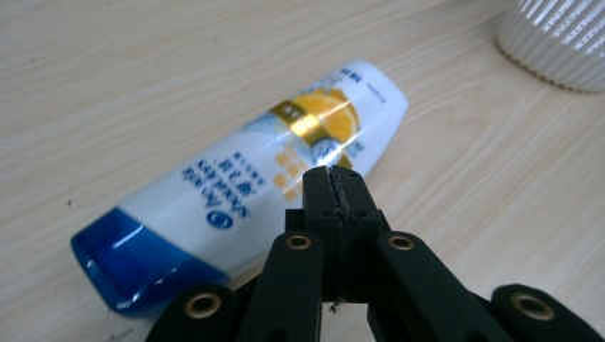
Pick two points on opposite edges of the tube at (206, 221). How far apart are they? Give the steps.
Physical span: about 16.8 cm
Opposite edges: (97, 289), (406, 98)
Span in the image = sqrt((406 - 97)^2 + (289 - 98)^2) = 363 px
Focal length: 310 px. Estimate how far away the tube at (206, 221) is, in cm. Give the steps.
Distance = focal length * physical span / span in the image = 310 * 16.8 / 363 = 14.3 cm
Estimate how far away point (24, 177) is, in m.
0.158
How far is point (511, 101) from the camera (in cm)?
22.7
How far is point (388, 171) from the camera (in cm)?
18.4
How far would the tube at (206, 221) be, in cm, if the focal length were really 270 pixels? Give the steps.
Distance = focal length * physical span / span in the image = 270 * 16.8 / 363 = 12.5 cm
